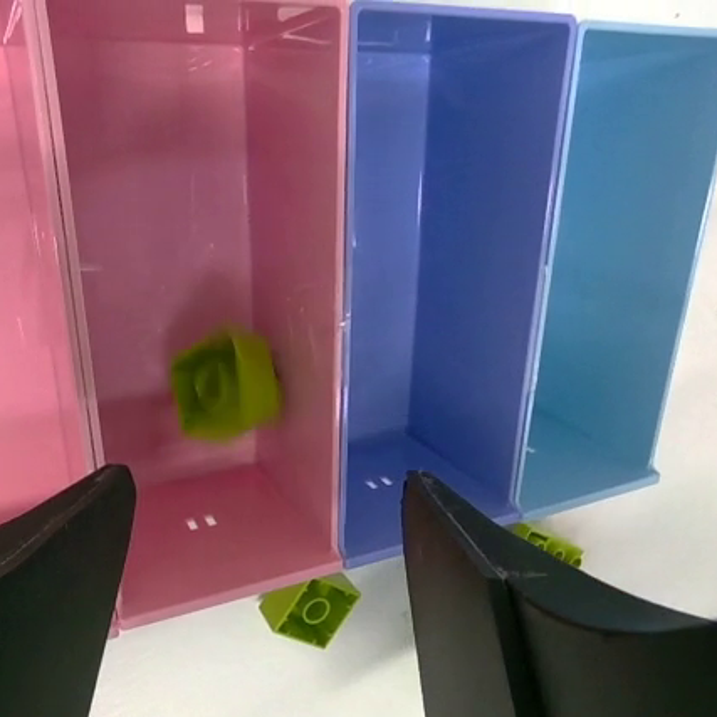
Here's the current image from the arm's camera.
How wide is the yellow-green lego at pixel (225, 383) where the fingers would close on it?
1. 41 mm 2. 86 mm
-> 1
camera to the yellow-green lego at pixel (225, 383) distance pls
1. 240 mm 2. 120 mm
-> 1
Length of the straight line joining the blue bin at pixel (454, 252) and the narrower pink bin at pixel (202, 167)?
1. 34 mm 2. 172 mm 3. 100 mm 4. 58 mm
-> 3
